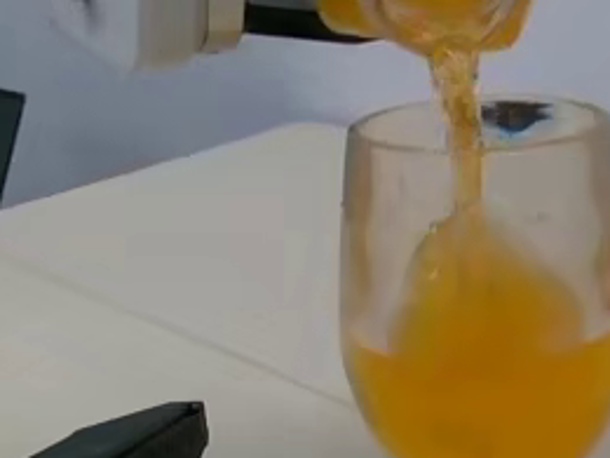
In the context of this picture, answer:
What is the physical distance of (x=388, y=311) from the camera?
200 mm

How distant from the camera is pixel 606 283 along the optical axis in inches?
7.88

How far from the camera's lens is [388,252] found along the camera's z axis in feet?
0.65

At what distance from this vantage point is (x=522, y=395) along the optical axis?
19.3 cm

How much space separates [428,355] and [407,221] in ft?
0.10

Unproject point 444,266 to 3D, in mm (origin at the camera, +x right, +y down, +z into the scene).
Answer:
(29, 8, 191)

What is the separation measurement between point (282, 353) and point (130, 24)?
1.052ft

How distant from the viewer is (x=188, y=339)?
1.722 ft

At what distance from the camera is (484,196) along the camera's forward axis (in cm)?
18.6

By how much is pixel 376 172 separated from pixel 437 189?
1.3 cm

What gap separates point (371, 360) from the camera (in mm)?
207

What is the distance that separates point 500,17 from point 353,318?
0.07 meters

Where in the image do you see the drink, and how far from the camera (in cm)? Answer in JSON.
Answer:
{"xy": [491, 376], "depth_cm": 19.3}

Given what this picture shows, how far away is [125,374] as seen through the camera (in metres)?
0.49

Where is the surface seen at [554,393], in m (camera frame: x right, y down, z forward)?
(0.054, 0.035, 0.195)
